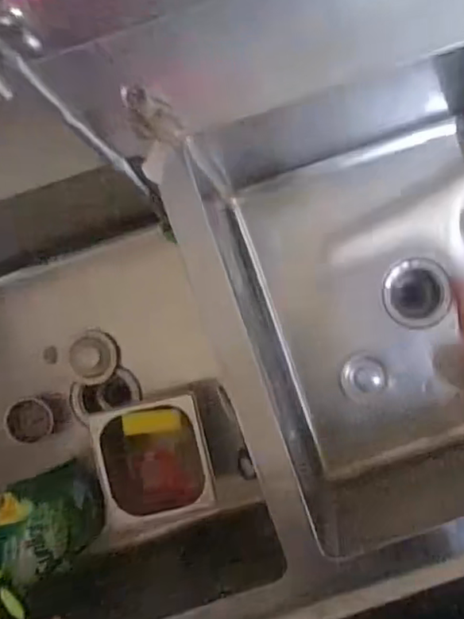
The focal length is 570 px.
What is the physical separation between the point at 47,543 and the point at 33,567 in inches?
1.33

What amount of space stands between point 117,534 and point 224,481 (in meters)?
0.193

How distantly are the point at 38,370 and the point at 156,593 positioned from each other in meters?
0.457

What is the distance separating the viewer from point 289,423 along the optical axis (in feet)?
2.840

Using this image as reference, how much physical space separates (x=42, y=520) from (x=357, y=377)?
19.54 inches

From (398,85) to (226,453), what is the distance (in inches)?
24.07

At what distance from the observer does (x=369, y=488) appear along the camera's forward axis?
841mm

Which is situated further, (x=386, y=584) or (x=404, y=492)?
(x=404, y=492)

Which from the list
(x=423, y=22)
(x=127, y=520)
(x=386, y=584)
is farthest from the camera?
(x=127, y=520)

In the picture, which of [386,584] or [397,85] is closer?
[386,584]

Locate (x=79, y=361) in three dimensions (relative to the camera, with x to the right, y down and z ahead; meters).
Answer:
(-0.238, 0.086, 0.969)

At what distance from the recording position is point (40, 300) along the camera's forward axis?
111.2cm

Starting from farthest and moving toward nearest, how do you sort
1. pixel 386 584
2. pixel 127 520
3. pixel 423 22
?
pixel 127 520, pixel 423 22, pixel 386 584

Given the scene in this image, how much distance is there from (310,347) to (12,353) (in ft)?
1.984

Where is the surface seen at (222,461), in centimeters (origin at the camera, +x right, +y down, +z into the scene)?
(-1.1, 22.6, 84.8)

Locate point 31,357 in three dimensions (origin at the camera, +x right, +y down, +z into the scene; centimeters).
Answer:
(-35.2, 9.0, 110.1)

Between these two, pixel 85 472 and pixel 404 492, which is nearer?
pixel 404 492

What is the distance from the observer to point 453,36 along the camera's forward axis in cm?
79.4

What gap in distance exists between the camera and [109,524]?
891 millimetres

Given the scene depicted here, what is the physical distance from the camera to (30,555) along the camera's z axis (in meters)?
0.817

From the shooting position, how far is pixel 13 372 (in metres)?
1.082

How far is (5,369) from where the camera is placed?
107.4 cm

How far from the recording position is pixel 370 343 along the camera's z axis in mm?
1277
